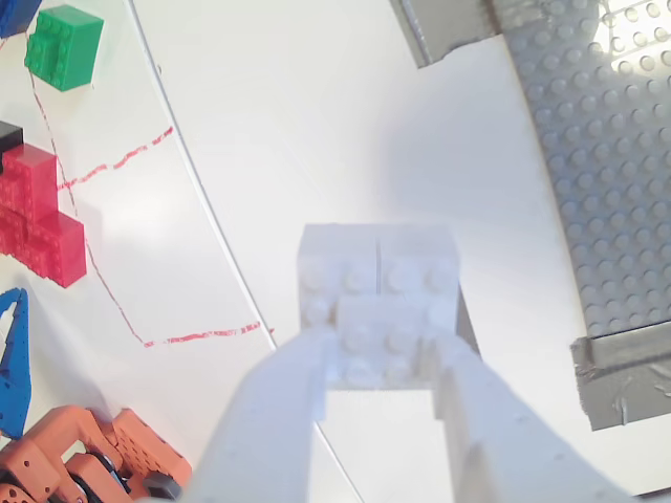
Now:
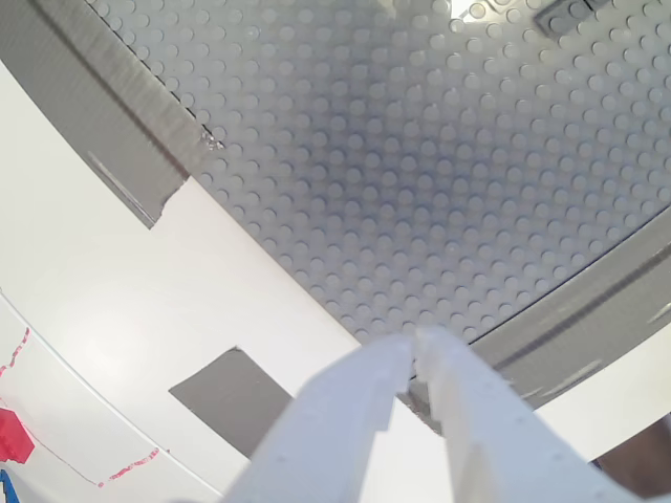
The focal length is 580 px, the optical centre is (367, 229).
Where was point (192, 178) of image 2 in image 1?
[501, 37]
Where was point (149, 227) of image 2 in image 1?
[420, 67]
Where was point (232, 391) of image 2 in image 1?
hidden
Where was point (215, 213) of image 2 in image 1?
[509, 82]
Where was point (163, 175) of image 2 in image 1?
[468, 19]
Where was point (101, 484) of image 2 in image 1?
[149, 344]
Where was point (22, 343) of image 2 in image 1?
[151, 143]
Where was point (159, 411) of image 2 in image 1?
[296, 280]
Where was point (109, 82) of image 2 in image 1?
out of view
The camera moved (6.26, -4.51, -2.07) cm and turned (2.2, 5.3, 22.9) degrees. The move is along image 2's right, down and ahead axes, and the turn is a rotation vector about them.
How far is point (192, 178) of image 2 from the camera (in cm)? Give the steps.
In image 1: (501, 37)
Lens distortion: too large to triangulate
Depth by eye: about 19.3 cm
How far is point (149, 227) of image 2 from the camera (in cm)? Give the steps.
In image 1: (420, 67)
Lens distortion: too large to triangulate
Depth by eye: about 20.4 cm
